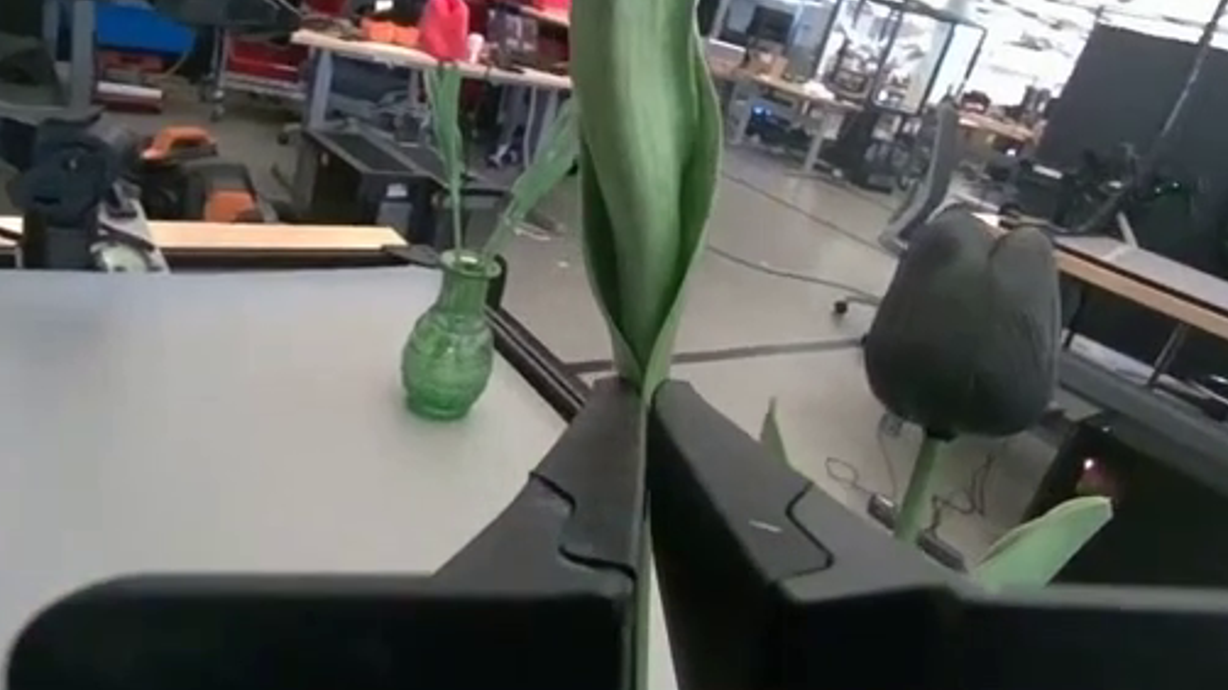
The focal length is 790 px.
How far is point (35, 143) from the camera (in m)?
0.632
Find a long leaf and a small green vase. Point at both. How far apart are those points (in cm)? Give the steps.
Long leaf: at (549, 167), depth ≈ 59.2 cm
Small green vase: at (451, 353), depth ≈ 63.8 cm
Offset across the image ≈ 16.5 cm
Depth offset = 63.8 − 59.2 = 4.6 cm
Straight-line distance = √(offset across the image² + depth offset²) = √(16.5² + 4.6²) = 17.1 cm
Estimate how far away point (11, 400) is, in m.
0.533
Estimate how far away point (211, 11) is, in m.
0.560
